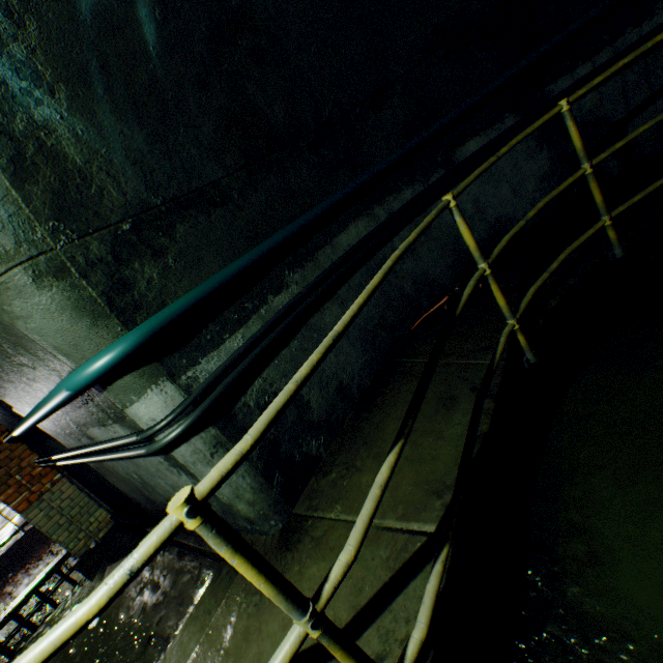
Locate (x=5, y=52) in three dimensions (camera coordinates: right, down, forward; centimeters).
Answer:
(-149, -127, 151)

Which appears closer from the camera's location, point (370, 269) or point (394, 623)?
point (394, 623)

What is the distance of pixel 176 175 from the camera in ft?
7.54

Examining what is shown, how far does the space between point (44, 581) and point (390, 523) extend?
6.13 m

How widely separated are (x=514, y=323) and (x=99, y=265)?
264 centimetres

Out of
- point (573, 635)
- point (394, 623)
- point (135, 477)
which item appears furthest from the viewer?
point (135, 477)

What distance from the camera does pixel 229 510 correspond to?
2.41m

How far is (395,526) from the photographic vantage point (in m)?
1.86

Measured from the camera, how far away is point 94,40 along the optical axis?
5.87ft

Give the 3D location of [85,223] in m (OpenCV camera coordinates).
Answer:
(-1.38, -0.61, 1.87)

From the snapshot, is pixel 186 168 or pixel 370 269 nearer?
pixel 186 168

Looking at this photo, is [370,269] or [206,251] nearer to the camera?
[206,251]

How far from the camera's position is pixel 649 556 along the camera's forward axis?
6.25 feet

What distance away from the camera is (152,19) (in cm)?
198

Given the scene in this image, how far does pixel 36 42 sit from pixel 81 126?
35 centimetres

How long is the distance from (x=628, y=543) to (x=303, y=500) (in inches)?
81.4

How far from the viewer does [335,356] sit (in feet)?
10.2

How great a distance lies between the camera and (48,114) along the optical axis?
1.69 m

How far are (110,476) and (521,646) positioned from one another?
4008mm

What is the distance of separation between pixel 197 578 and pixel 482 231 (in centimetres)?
501

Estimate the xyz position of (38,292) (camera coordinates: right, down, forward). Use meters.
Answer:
(-1.51, -0.20, 1.71)

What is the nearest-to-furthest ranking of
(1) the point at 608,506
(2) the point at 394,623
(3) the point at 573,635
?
(2) the point at 394,623 < (3) the point at 573,635 < (1) the point at 608,506

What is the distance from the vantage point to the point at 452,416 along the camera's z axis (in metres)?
2.29
